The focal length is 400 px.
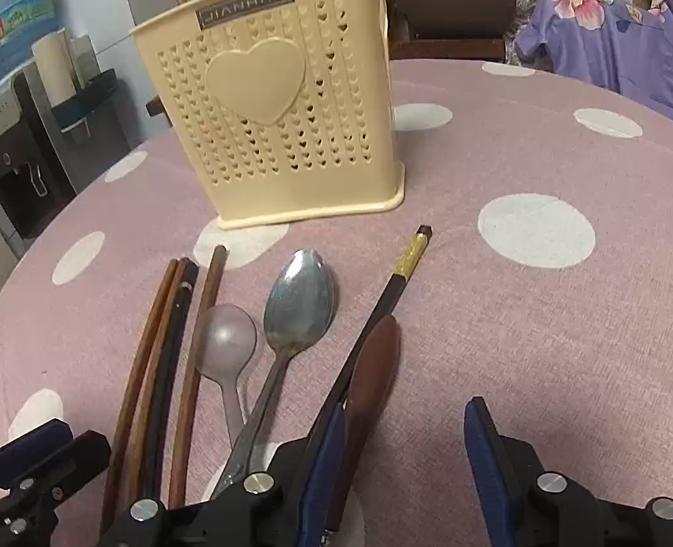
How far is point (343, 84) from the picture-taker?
19.2cm

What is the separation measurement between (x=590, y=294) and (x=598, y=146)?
0.587 ft

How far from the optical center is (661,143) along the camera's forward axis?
255 mm

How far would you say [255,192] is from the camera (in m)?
0.253

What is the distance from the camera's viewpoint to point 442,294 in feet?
0.615

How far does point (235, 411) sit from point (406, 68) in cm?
48.5

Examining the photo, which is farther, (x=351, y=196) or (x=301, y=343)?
(x=351, y=196)

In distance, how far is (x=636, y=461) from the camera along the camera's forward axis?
10.4cm

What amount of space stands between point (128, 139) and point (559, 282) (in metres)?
1.132

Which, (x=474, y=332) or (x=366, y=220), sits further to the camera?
(x=366, y=220)

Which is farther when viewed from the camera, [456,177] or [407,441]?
[456,177]

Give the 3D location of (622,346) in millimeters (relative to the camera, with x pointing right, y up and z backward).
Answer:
(127, -31, -140)

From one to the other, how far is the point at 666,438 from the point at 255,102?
0.846 ft

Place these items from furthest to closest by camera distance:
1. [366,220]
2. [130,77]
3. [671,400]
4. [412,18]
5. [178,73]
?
[130,77], [412,18], [366,220], [178,73], [671,400]

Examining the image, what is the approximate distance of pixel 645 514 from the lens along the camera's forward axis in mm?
49

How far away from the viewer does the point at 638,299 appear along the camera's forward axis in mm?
154

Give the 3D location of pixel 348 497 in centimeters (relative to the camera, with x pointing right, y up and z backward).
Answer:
(0.2, -8.2, -12.8)

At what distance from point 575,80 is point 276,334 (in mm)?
464

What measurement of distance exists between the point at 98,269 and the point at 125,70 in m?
0.815

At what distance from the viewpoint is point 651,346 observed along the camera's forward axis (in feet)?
0.442

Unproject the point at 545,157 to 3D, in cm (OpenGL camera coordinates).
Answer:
(15.4, 9.2, -26.0)

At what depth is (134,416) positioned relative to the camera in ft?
0.588

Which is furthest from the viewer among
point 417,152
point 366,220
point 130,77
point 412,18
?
point 130,77
